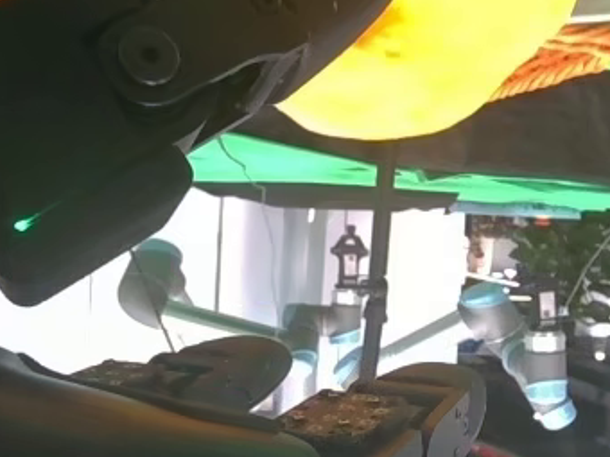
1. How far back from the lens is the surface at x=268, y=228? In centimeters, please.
190.6cm
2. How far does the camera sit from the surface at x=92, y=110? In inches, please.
3.1in
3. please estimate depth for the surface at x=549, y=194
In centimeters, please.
108.2cm
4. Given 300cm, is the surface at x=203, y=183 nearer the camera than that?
Yes
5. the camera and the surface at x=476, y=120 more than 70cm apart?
Yes
